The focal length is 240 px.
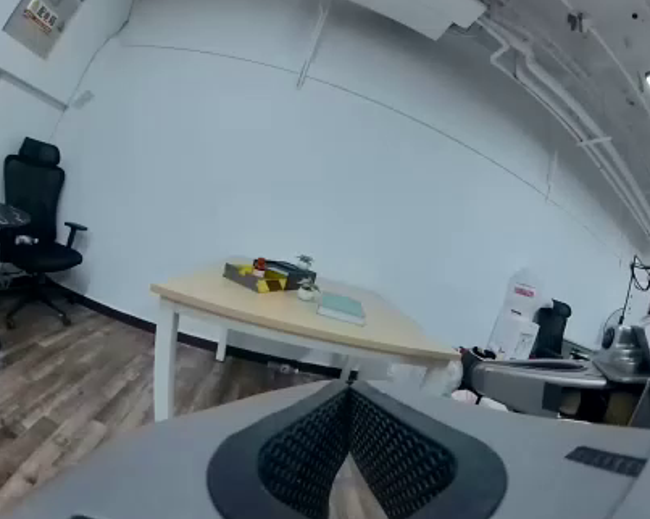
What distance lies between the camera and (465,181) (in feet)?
5.95

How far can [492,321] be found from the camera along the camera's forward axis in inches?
79.03

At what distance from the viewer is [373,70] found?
5.331 feet

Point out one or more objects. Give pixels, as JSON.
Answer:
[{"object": "box", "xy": [270, 278]}]

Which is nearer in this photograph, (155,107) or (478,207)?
(155,107)

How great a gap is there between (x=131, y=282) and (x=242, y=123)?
142.9cm

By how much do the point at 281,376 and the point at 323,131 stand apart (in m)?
1.81

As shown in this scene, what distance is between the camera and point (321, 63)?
157.9 centimetres

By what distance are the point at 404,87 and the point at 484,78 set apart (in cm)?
96.9

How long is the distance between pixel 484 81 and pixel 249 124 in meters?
2.21

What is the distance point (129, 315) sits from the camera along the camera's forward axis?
1.62m

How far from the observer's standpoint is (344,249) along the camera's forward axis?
175.3 centimetres

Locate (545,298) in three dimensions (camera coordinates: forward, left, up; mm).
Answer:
(2030, -2401, -445)

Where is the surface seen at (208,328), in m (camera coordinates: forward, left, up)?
(1.698, 0.861, -0.503)

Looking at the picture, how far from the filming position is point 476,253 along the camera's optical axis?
1898 mm

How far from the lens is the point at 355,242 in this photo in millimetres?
1758

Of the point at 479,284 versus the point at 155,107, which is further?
the point at 479,284

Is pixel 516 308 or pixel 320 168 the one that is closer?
pixel 320 168
